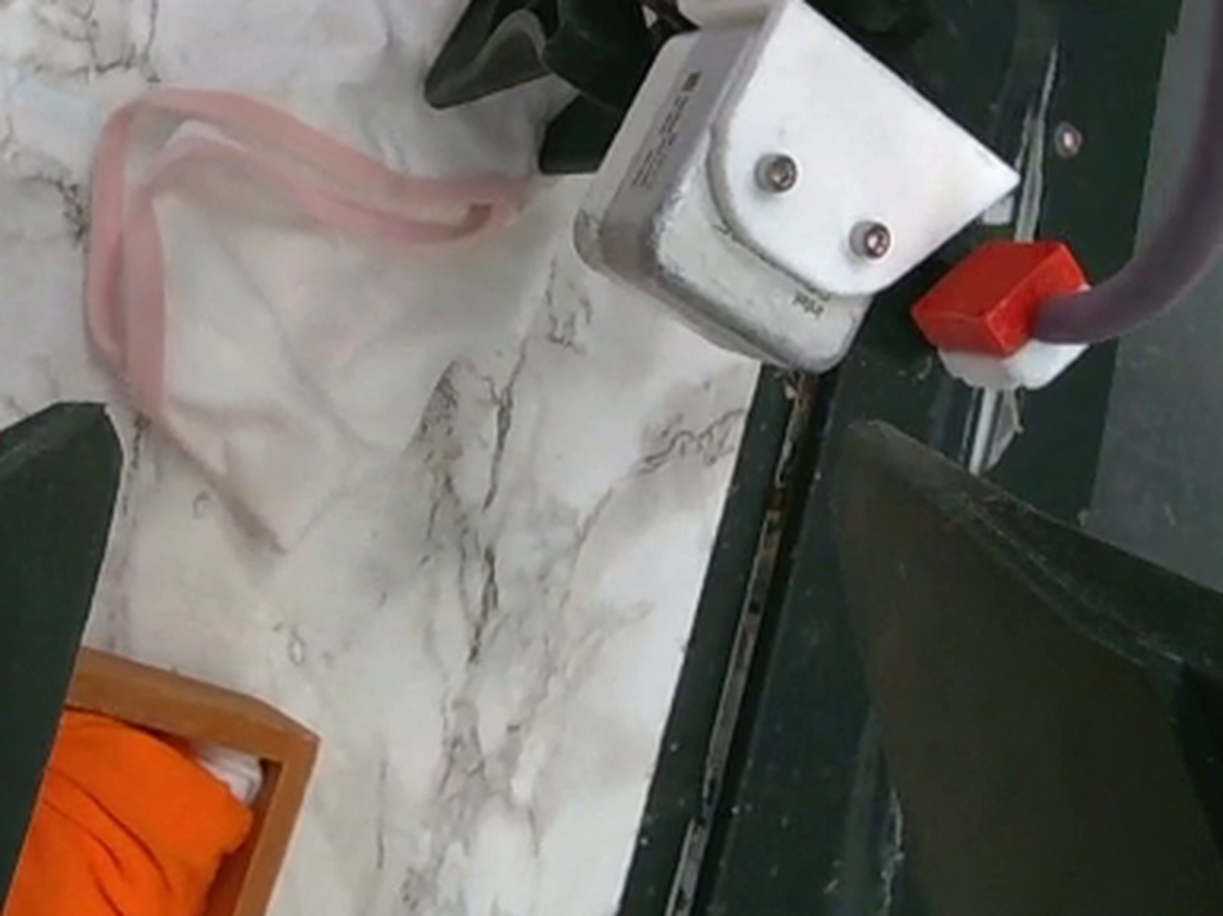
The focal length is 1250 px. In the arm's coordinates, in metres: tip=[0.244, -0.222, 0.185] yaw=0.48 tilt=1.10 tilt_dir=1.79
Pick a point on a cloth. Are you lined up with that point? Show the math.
Cloth: pixel (137, 825)
Spot straight below the gripper: (176, 481)
Error right in the image ≈ -0.013 m
Error up in the image ≈ -0.069 m
Image right, in the arm's axes = (cos(yaw), sin(yaw)) = (cos(0.48), sin(0.48)) = (0.887, 0.462)
Image up, in the arm's axes = (-sin(yaw), cos(yaw)) = (-0.462, 0.887)
Move = error right · image right + error up · image up = -0.013 · (0.887, 0.462) + (-0.069) · (-0.462, 0.887) = (0.020, -0.067) m
Target = tip + move = (0.244, -0.222) + (0.020, -0.067) = (0.264, -0.289) m
Distance to move = √(0.020² + (-0.067)²) = 0.070 m
Lined up (within 0.02 m)? 0.070 ≥ 0.02, so no
